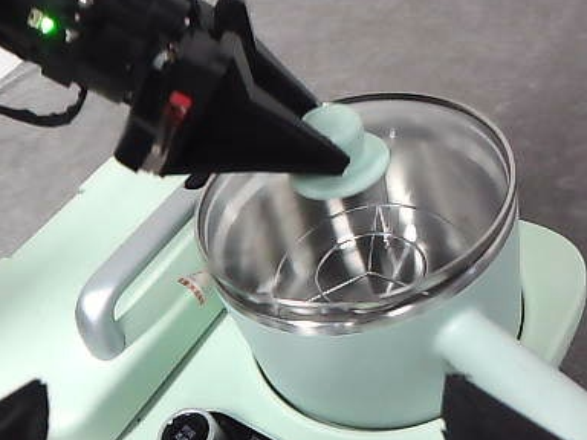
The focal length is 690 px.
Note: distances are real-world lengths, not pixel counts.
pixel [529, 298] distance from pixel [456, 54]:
36 cm.
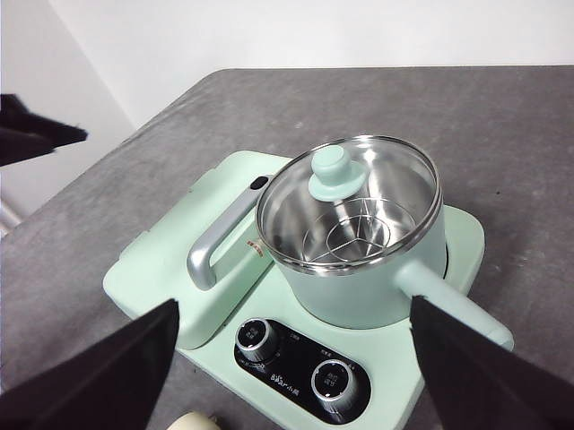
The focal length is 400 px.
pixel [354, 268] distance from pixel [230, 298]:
16 cm.
